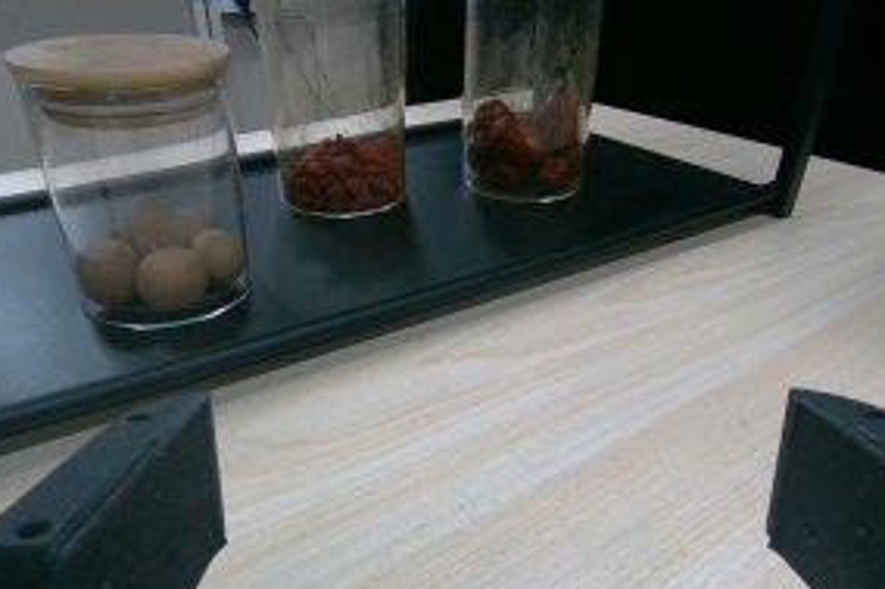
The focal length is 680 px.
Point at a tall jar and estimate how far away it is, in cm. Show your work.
Pixel: (123, 91)
Endpoints: (48, 189), (237, 170)
Apparent size = √((237 - 48)² + (189 - 170)²) = 190 px
Actual size ≈ 6.0 cm
Distance = focal length × actual size / apparent size = 680 × 6.0 / 190 = 21.5 cm
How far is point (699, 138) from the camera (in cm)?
49.2
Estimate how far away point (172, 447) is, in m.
0.086
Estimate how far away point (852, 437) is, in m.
0.079
